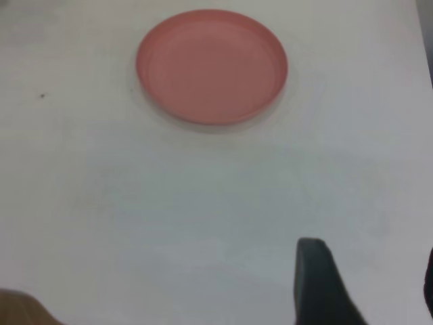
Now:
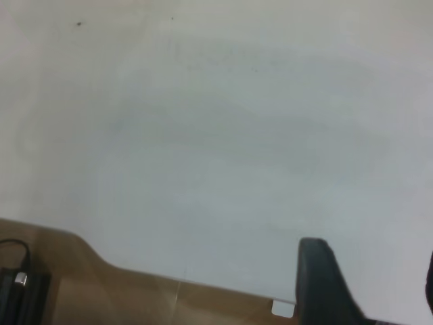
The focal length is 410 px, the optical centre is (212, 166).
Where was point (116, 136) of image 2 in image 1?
[73, 195]
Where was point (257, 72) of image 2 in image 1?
[208, 135]
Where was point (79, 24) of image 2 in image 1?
[43, 95]
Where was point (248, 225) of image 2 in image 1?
[202, 277]
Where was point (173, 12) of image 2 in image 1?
[131, 84]
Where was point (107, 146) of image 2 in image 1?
[63, 204]
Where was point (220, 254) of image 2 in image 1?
[174, 307]
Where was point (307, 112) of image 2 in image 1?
[255, 168]
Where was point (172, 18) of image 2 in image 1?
[131, 89]
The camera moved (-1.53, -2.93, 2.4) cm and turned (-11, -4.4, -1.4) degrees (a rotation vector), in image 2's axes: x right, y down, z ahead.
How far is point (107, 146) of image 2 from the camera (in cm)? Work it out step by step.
Same point in image 1: (63, 204)
Lens distortion: small
With the camera's turn undone = (63, 204) rotated by (11, 4.4, 1.4) degrees = (98, 122)
Shift in y = 122 - 146 = -24 px
Pixels from centre = 122 - 166 = -44 px
Depth = (focal length * move down - pixels from centre * move ahead) / shift = (410 * (-2.93) - (-44) * 2.4) / (-24) = (-1201.3 - (-105.6)) / (-24) = -1095.7 / (-24) = 45.7 cm
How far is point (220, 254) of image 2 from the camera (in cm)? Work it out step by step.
Same point in image 1: (174, 307)
Lens distortion: small
With the camera's turn undone = (174, 307) rotated by (11, 4.4, 1.4) degrees = (204, 222)
Shift in y = 222 - 254 = -32 px
Pixels from centre = 222 - 166 = 56 px
Depth = (focal length * move down - pixels from centre * move ahead) / shift = (410 * (-2.93) - 56 * 2.4) / (-32) = (-1201.3 - 134.4) / (-32) = -1335.7 / (-32) = 41.7 cm
